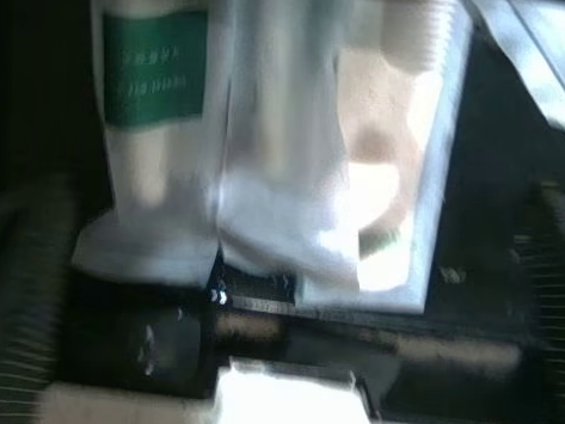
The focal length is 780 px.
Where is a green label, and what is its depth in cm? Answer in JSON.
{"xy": [153, 47], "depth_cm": 18.6}
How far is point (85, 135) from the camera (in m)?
0.220
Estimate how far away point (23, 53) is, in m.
0.208
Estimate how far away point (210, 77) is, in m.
0.198
